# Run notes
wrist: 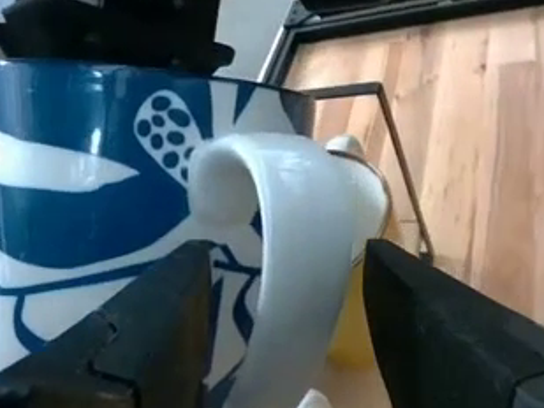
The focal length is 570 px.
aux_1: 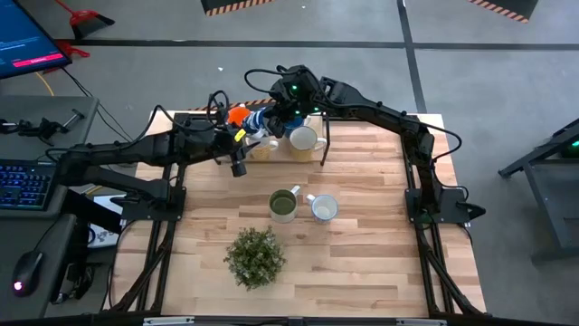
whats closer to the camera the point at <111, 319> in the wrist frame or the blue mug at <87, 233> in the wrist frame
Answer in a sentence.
Of the blue mug at <87, 233> in the wrist frame and the point at <111, 319> in the wrist frame, the one nearer the lens is the point at <111, 319> in the wrist frame.

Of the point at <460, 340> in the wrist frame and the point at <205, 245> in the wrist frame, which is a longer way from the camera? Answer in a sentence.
Given the point at <460, 340> in the wrist frame and the point at <205, 245> in the wrist frame, the farther one from the lens is the point at <205, 245> in the wrist frame.

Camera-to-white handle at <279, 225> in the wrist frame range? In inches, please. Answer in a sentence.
The z-distance from the camera to the white handle at <279, 225> in the wrist frame is 3.7 inches.

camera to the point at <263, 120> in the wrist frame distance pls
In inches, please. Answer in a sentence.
The point at <263, 120> in the wrist frame has a depth from the camera of 4.5 inches.

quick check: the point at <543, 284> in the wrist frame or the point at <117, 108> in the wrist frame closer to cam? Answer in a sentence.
The nearer to the camera, of the point at <543, 284> in the wrist frame and the point at <117, 108> in the wrist frame, is the point at <117, 108> in the wrist frame.

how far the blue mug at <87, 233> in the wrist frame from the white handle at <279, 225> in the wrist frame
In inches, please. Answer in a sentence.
distance from the blue mug at <87, 233> in the wrist frame to the white handle at <279, 225> in the wrist frame is roughly 1.4 inches

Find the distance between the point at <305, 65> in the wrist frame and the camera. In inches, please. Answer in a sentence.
From the lens, the point at <305, 65> in the wrist frame is about 28.1 inches away.

